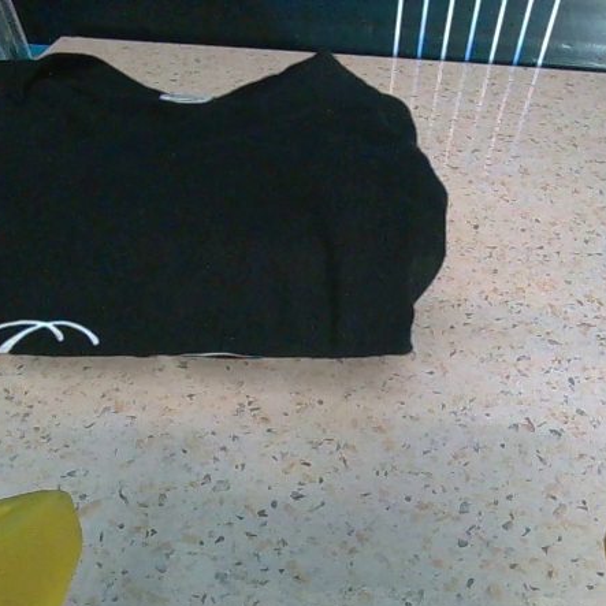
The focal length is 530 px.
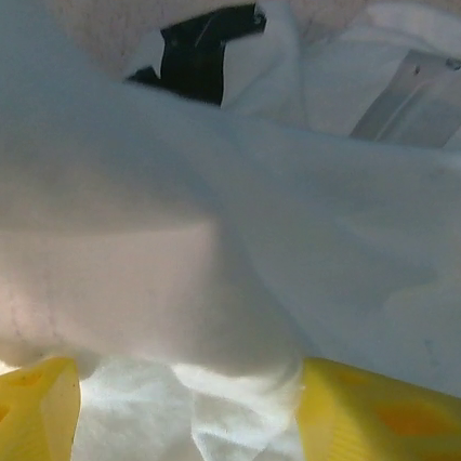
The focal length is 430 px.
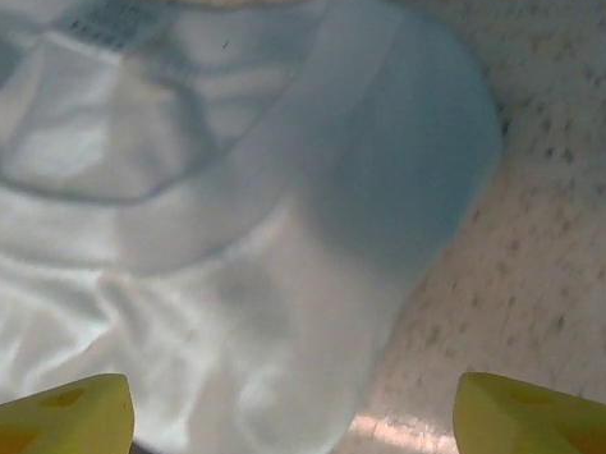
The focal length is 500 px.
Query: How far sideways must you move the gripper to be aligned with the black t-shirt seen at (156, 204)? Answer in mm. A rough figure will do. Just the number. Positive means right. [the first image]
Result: -68
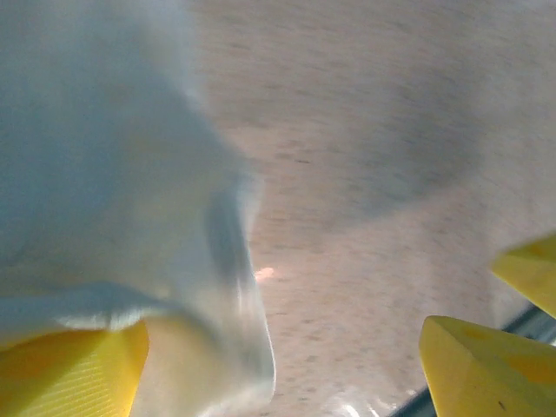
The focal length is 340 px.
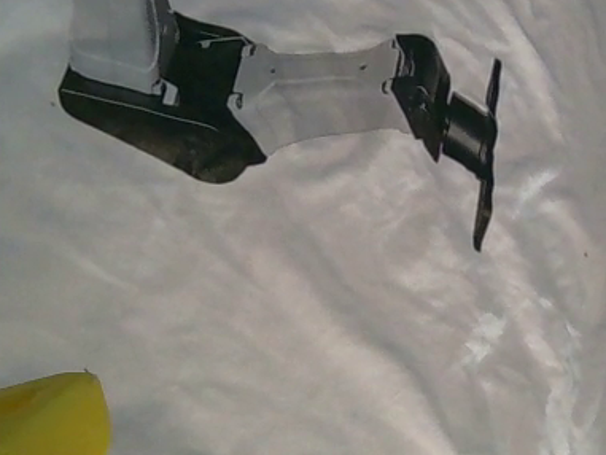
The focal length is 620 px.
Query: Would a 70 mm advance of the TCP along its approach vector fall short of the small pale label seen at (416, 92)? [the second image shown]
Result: yes
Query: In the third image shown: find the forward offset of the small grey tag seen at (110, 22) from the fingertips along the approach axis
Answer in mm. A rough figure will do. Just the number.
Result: 117
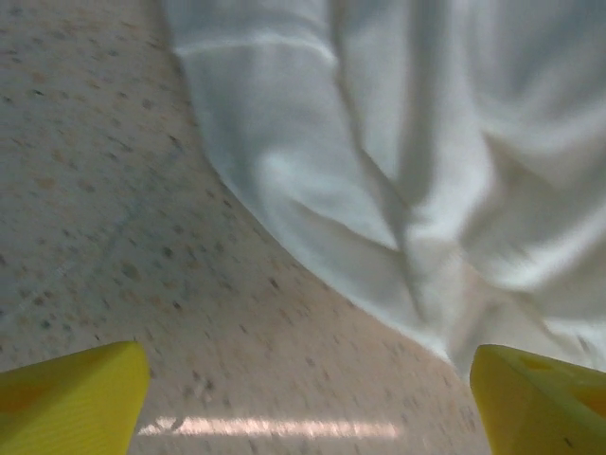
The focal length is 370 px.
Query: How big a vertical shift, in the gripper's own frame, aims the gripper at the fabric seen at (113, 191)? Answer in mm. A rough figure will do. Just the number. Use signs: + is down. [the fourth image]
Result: -19
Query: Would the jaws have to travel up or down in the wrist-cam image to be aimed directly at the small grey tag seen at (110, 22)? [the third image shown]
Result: up
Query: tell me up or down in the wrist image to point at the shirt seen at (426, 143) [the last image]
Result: up
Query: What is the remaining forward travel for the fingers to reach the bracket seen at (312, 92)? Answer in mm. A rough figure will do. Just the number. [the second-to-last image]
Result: 198
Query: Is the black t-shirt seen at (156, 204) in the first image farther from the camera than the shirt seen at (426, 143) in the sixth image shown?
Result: yes
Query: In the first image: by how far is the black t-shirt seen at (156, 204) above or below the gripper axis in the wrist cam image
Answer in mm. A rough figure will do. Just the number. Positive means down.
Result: -25
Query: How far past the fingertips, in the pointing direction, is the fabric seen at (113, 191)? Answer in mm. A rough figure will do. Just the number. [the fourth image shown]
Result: 50
